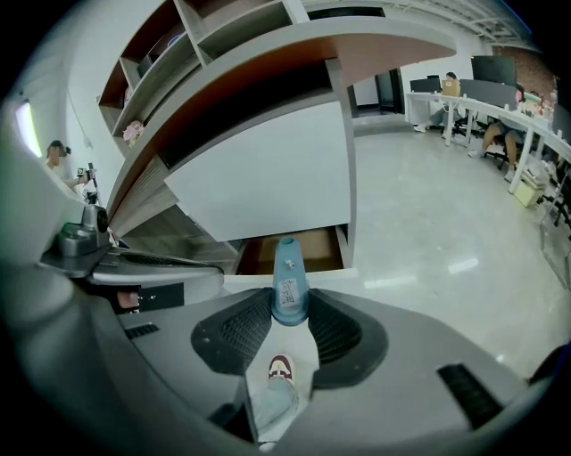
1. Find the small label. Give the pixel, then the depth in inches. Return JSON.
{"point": [288, 292], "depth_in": 4}
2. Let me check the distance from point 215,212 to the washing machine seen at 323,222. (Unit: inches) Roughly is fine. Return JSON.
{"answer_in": null}
